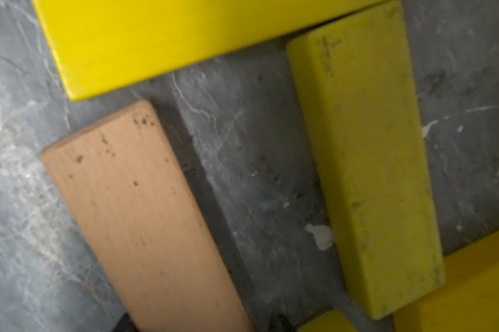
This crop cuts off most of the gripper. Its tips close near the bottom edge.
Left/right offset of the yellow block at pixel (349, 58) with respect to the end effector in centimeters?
3.5 right
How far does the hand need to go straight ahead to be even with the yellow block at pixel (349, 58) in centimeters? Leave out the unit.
1.7
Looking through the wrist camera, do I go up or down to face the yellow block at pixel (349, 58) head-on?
up
